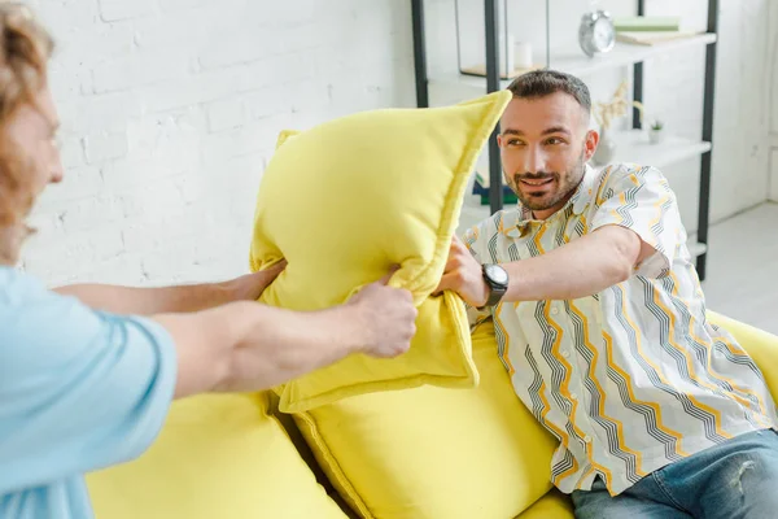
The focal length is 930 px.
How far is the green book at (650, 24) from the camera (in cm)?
337.7
